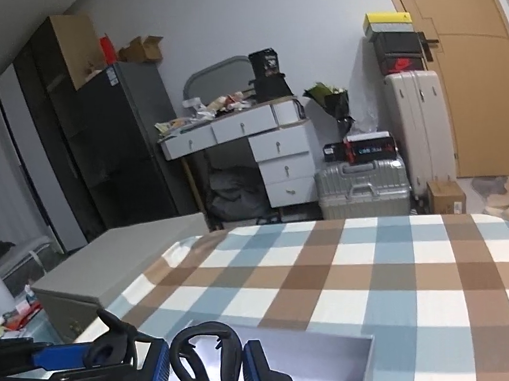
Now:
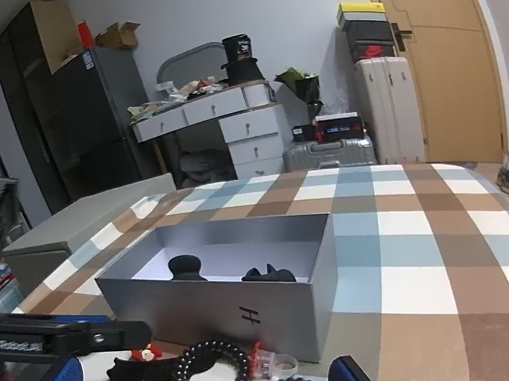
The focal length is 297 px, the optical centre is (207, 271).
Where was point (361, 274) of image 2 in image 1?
[395, 380]
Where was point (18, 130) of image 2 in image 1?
[45, 145]
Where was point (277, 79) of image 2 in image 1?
[306, 94]
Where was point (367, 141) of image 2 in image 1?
[399, 162]
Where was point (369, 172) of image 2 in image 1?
[408, 226]
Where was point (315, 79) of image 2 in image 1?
[345, 93]
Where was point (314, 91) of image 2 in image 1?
[344, 106]
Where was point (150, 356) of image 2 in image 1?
out of view
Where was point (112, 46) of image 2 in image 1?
[136, 61]
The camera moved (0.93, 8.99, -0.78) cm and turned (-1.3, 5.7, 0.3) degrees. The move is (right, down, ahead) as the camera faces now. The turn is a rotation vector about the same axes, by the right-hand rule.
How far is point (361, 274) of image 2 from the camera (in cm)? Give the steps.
Match in image 1: (395, 380)
Lens distortion: too large to triangulate
Depth by eye ≈ 23.8 cm
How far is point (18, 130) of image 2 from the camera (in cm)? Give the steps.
Match in image 1: (45, 145)
Lens distortion: too large to triangulate
Depth by eye ≈ 224.0 cm
